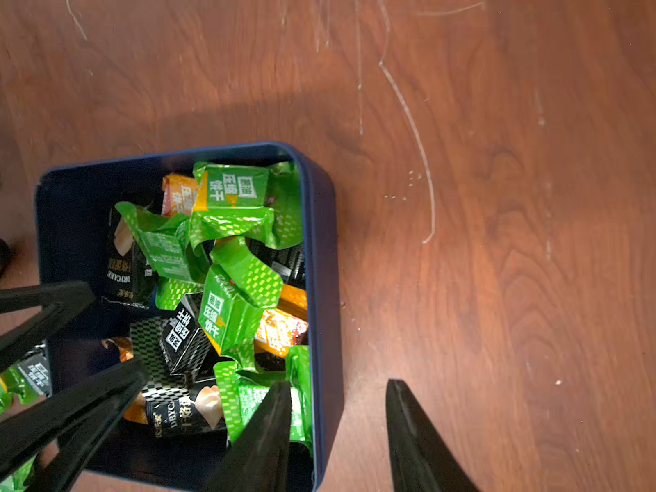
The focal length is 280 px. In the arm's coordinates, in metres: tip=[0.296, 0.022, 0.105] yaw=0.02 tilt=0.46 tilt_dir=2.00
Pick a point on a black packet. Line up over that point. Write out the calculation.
Black packet: at (283, 260)
Going straight down, the gripper lands at: (371, 314)
Gap right in the image ≈ -0.054 m
Gap up in the image ≈ 0.035 m
Image right, in the arm's axes = (cos(yaw), sin(yaw)) = (cos(0.02), sin(0.02)) = (1.000, 0.020)
Image up, in the arm's axes = (-sin(yaw), cos(yaw)) = (-0.020, 1.000)
Move = gap right × image right + gap up × image up = -0.054 × (1.000, 0.020) + 0.035 × (-0.020, 1.000) = (-0.055, 0.034) m
Goal = tip + move = (0.296, 0.022) + (-0.055, 0.034) = (0.241, 0.056) m
Distance to move = √((-0.055)² + 0.034²) = 0.065 m
Lined up to begin with (within 0.02 m)? 0.065 ≥ 0.02, so no
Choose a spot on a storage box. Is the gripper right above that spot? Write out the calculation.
Storage box: at (78, 192)
Going straight down, the gripper lands at: (371, 314)
Gap right in the image ≈ -0.208 m
Gap up in the image ≈ 0.077 m
Image right, in the arm's axes = (cos(yaw), sin(yaw)) = (cos(0.02), sin(0.02)) = (1.000, 0.020)
Image up, in the arm's axes = (-sin(yaw), cos(yaw)) = (-0.020, 1.000)
Move = gap right × image right + gap up × image up = -0.208 × (1.000, 0.020) + 0.077 × (-0.020, 1.000) = (-0.210, 0.073) m
Goal = tip + move = (0.296, 0.022) + (-0.210, 0.073) = (0.086, 0.095) m
Distance to move = √((-0.210)² + 0.073²) = 0.222 m
Lined up (within 0.02 m)? 0.222 ≥ 0.02, so no
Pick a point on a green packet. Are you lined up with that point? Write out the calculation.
Green packet: at (160, 234)
Going straight down, the gripper lands at: (371, 314)
Gap right in the image ≈ -0.133 m
Gap up in the image ≈ 0.050 m
Image right, in the arm's axes = (cos(yaw), sin(yaw)) = (cos(0.02), sin(0.02)) = (1.000, 0.020)
Image up, in the arm's axes = (-sin(yaw), cos(yaw)) = (-0.020, 1.000)
Move = gap right × image right + gap up × image up = -0.133 × (1.000, 0.020) + 0.050 × (-0.020, 1.000) = (-0.134, 0.047) m
Goal = tip + move = (0.296, 0.022) + (-0.134, 0.047) = (0.162, 0.069) m
Distance to move = √((-0.134)² + 0.047²) = 0.142 m
Lined up (within 0.02 m)? 0.142 ≥ 0.02, so no
